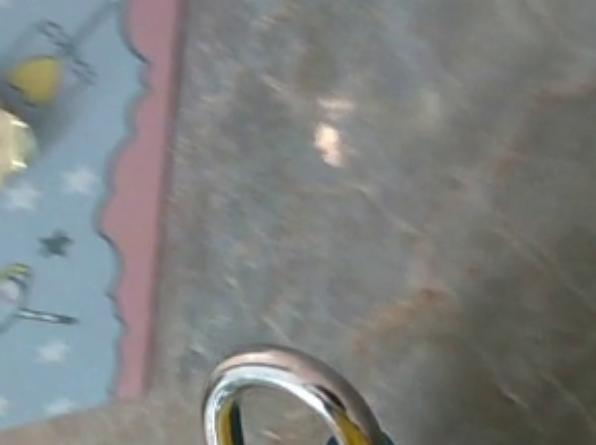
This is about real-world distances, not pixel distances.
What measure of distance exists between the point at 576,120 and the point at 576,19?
0.011 m

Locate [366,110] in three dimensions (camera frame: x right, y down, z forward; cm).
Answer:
(1.0, -1.6, 12.0)

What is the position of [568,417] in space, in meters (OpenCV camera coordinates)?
(0.033, 0.023, 0.093)

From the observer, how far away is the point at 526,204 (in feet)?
0.312

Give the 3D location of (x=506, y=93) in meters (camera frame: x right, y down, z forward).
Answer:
(0.025, -0.015, 0.096)

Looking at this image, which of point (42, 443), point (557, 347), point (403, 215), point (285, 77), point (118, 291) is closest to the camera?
point (557, 347)

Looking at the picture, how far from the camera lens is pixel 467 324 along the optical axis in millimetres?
107

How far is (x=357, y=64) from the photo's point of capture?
0.395 feet

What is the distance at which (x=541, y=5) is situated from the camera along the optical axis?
90 mm

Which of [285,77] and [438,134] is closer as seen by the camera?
[438,134]

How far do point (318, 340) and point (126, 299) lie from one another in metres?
0.070

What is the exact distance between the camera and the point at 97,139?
17.0 cm

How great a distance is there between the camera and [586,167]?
0.286ft

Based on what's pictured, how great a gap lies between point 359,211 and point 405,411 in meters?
0.031

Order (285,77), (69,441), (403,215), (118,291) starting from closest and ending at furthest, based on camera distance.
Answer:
1. (403,215)
2. (285,77)
3. (118,291)
4. (69,441)

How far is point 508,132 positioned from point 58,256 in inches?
4.46

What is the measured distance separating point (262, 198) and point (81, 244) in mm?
51

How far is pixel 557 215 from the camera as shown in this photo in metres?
0.091

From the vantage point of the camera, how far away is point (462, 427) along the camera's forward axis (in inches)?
4.32

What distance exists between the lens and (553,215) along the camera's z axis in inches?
3.62

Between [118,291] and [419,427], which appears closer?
[419,427]

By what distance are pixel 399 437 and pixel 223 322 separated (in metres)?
0.057

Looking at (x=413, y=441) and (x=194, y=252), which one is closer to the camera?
(x=413, y=441)
